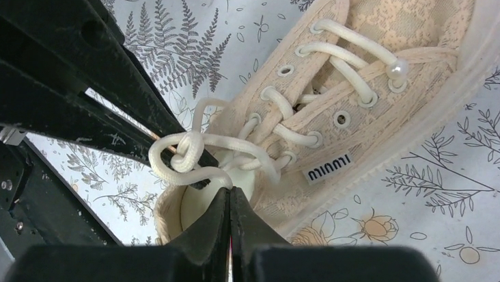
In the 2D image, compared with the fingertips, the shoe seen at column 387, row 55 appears higher.
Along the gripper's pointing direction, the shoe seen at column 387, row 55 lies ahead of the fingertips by 1.6in.
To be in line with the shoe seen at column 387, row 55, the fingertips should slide 2.8in to the right.
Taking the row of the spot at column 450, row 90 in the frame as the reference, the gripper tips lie below it.
